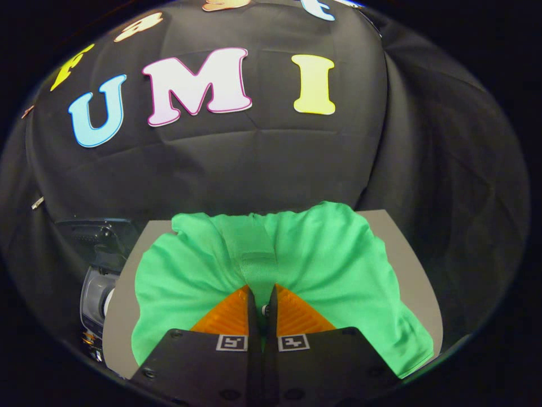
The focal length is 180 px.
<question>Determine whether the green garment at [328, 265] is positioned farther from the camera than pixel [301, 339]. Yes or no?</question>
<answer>yes</answer>
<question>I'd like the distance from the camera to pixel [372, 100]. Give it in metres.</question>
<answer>The depth is 0.527 metres.</answer>
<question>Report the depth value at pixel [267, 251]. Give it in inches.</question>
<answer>I'd estimate 6.7 inches.</answer>
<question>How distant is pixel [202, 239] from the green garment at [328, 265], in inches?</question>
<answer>roughly 5.0 inches</answer>
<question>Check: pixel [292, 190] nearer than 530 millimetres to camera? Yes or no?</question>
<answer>no</answer>
